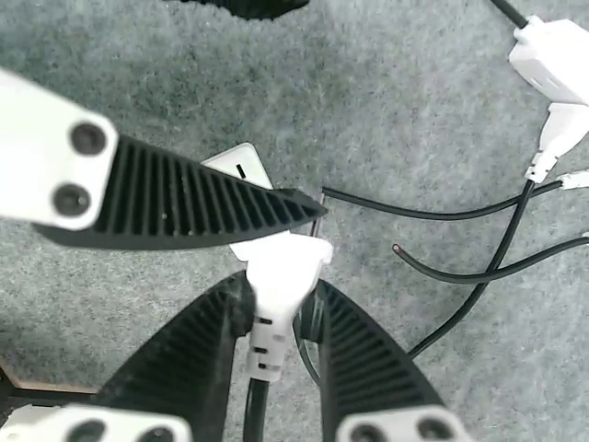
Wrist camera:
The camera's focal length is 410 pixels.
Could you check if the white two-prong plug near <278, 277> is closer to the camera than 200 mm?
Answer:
yes
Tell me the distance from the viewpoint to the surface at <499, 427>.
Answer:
It's roughly 26 cm from the lens.
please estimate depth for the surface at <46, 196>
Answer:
Looks like 6 cm.
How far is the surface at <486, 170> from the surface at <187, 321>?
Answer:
approx 18 cm
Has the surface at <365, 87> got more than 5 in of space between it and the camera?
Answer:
yes
